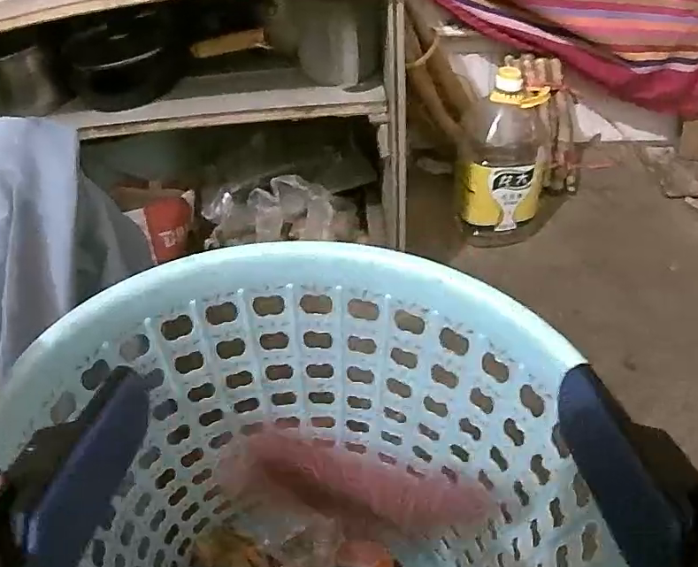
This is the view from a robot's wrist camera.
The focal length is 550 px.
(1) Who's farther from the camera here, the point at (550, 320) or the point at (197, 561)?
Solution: the point at (550, 320)
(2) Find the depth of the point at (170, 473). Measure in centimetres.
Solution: 29.2 centimetres
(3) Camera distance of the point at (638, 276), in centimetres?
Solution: 95.0 centimetres
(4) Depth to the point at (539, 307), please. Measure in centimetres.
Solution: 91.2 centimetres
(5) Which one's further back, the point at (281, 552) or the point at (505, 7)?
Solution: the point at (505, 7)
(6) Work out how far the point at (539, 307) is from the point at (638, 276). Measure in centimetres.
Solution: 23.4 centimetres
